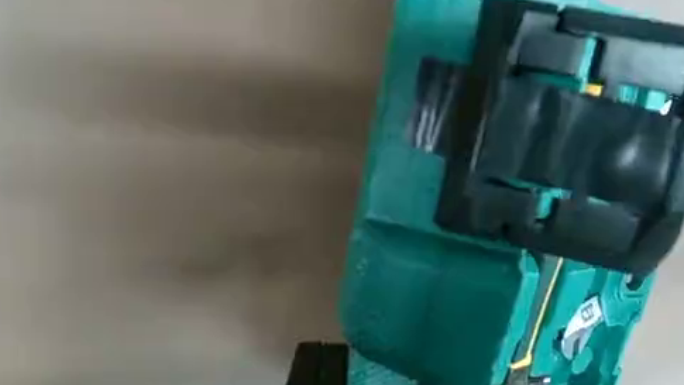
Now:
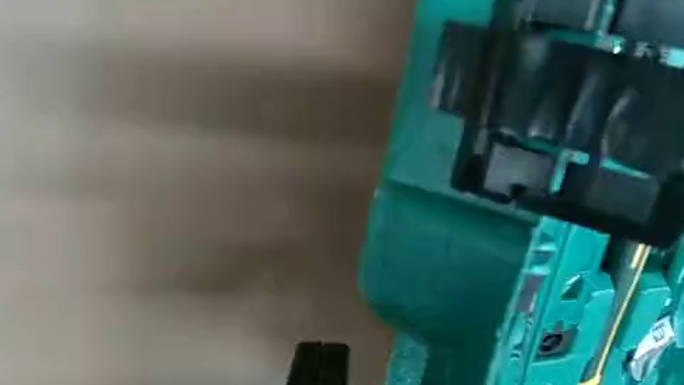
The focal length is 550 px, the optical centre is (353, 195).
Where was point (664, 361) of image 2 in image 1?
[596, 340]
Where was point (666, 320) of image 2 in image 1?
[594, 300]
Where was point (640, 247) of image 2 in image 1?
hidden
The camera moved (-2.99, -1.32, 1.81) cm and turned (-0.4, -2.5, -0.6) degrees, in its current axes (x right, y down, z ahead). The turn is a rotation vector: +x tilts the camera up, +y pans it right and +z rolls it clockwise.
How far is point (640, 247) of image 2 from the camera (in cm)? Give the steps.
Same point in image 1: hidden, so can't triangulate
Estimated depth ≈ 33.5 cm
